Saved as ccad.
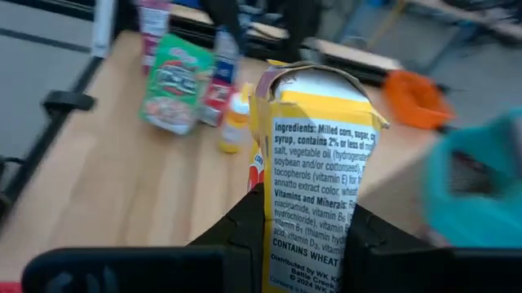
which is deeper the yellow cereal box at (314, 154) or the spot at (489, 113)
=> the spot at (489, 113)
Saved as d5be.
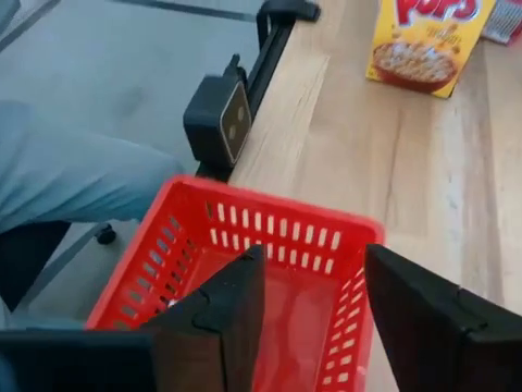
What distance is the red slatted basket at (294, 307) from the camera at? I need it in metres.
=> 0.20 meters
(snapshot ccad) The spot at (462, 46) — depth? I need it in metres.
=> 2.70 meters
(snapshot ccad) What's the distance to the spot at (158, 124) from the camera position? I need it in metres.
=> 0.37 meters
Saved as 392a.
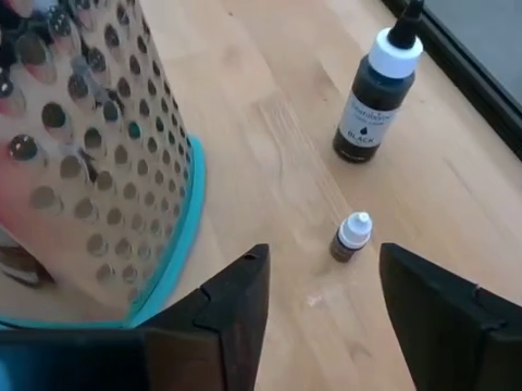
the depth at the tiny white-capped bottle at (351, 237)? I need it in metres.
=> 0.20 meters
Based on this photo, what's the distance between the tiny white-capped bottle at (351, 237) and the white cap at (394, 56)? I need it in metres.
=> 0.10 meters
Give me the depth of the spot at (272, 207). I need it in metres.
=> 0.24 meters
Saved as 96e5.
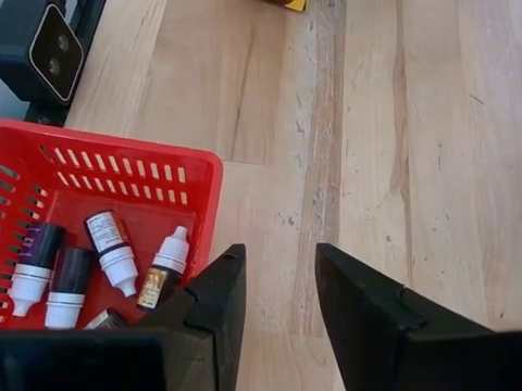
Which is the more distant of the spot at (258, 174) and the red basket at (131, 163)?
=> the spot at (258, 174)
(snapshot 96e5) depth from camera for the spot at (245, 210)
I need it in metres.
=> 0.22 meters
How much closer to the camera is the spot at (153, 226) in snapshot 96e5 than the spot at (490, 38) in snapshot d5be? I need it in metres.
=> 0.11 meters
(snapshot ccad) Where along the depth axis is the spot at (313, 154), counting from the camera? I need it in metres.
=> 0.07 meters
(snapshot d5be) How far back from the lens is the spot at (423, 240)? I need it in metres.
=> 0.22 meters
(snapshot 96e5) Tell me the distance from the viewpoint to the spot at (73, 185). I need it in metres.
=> 0.20 meters
